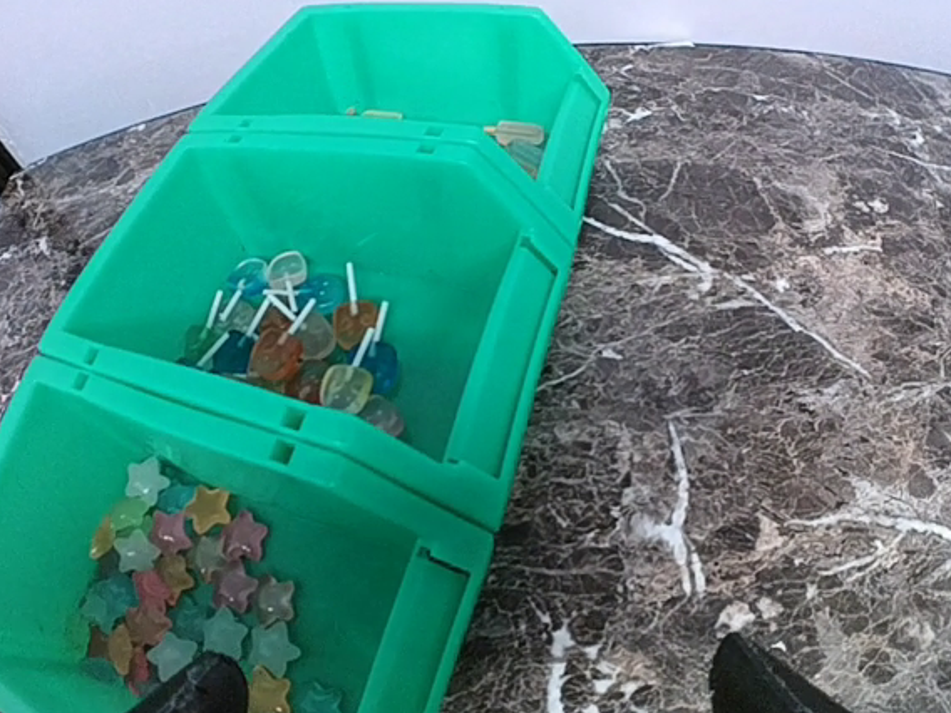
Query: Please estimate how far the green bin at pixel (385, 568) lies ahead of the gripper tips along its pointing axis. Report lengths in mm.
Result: 99
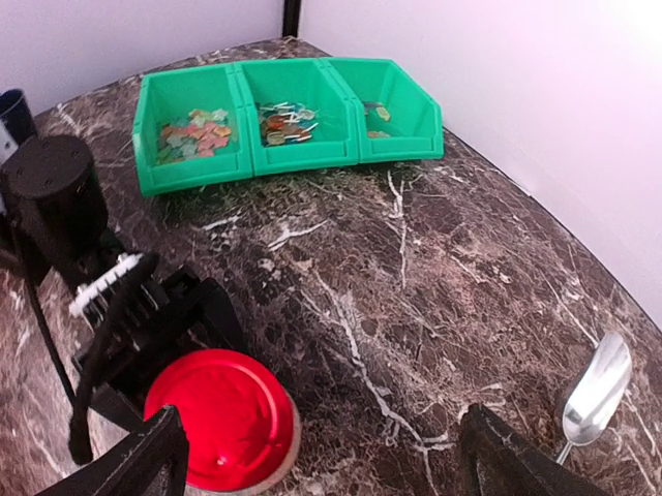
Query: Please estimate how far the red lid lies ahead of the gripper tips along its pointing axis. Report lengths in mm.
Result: 29
